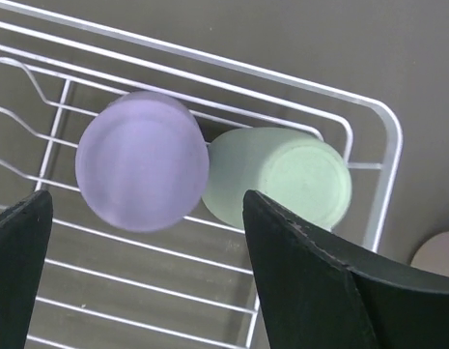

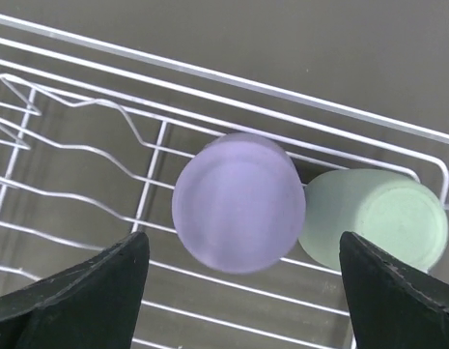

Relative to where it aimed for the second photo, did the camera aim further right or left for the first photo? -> Right
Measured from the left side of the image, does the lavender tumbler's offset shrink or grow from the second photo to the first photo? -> Shrink
